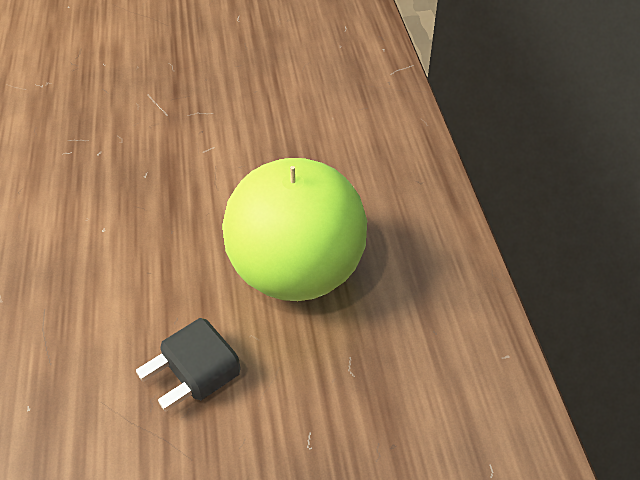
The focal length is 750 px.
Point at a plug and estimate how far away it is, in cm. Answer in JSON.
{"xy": [193, 363], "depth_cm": 37.8}
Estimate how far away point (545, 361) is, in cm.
40.2
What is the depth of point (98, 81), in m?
0.56
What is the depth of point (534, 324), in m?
1.22
